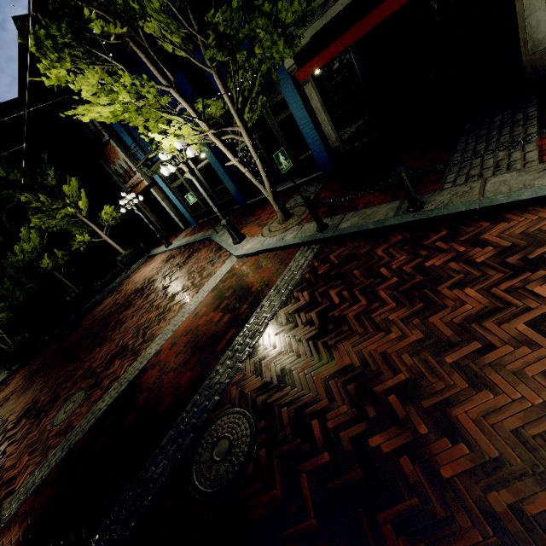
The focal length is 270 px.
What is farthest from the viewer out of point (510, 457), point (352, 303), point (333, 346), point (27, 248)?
point (27, 248)

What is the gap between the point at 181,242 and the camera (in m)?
14.9

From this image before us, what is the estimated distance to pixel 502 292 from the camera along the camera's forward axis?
2.94m

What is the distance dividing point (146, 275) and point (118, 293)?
6.71 feet

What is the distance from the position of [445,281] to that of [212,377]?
12.3ft

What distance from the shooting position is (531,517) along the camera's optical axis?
5.65 ft

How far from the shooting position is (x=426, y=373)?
8.98 feet

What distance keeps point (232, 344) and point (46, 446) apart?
4943 mm

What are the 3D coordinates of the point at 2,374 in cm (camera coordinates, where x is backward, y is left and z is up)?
(-1419, 1408, -530)

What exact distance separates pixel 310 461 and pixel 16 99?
100 feet

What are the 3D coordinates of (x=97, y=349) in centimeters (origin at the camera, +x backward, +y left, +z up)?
(-916, 588, -256)

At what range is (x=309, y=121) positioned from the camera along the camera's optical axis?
884 centimetres

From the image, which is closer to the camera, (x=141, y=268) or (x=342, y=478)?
(x=342, y=478)

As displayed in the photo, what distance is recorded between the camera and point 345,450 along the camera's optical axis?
2.61 meters

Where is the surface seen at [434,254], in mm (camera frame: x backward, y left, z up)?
(-3932, -2328, 264)

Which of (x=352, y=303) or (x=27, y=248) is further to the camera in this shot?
(x=27, y=248)

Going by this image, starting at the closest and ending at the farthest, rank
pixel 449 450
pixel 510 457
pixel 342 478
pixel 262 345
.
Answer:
pixel 510 457
pixel 449 450
pixel 342 478
pixel 262 345

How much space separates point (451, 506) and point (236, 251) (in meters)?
7.35

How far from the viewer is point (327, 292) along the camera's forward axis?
4.64 meters

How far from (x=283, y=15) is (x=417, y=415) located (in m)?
7.15

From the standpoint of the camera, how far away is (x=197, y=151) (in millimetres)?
7723

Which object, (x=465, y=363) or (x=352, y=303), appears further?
(x=352, y=303)

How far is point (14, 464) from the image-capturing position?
611cm
